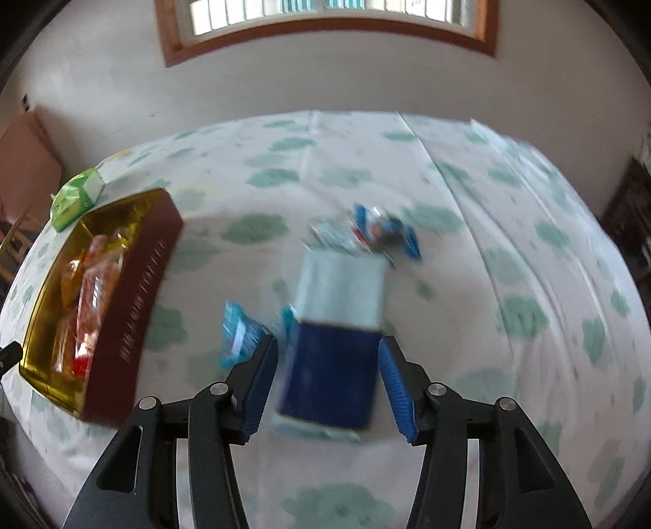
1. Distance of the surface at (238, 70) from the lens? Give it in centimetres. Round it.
80
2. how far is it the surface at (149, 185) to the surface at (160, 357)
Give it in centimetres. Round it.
31
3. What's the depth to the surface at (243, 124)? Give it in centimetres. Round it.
43
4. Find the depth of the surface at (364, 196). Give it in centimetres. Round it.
26
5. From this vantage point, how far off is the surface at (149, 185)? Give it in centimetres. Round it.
32
